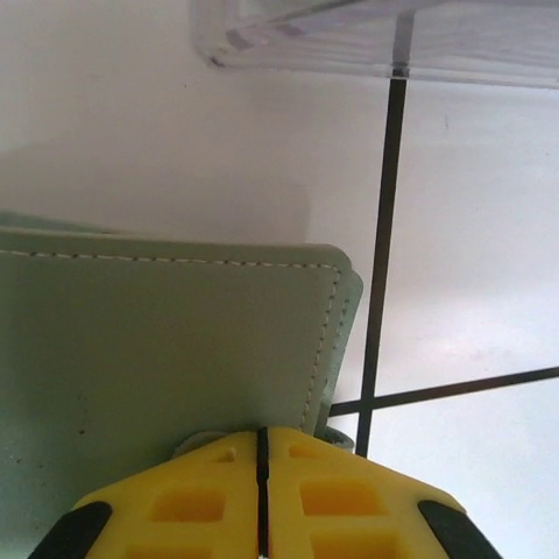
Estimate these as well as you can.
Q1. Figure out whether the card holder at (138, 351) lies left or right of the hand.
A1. Left.

